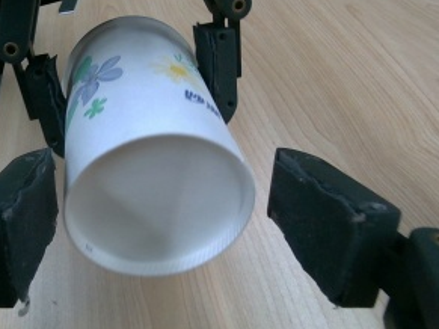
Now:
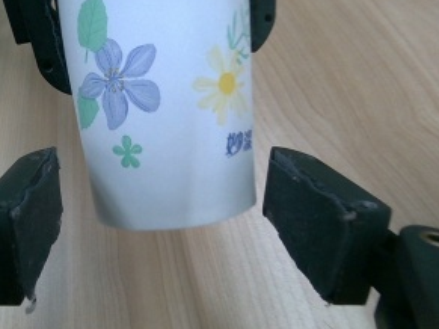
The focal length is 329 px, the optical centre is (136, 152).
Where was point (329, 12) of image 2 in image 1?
[329, 42]
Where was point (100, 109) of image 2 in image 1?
moved
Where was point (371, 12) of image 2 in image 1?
[369, 42]
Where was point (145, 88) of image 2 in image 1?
moved
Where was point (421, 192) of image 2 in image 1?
[426, 210]
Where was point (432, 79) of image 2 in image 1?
[429, 103]
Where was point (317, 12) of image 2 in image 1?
[318, 43]
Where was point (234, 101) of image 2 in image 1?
moved
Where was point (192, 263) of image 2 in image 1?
[211, 280]
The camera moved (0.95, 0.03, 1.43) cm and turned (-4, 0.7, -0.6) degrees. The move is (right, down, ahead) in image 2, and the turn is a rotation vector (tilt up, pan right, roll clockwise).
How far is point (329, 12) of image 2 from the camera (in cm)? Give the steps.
In image 1: (329, 42)
Lens distortion: small
With the camera's turn undone = (329, 42) rotated by (4, -0.7, 0.6) degrees = (330, 19)
Shift in y = 19 − 12 = 7 px, too small to triangulate
Depth by eye ≈ 26.4 cm
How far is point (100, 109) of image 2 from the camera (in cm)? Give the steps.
In image 1: it moved, so can't triangulate
Depth by eye ≈ 8.9 cm
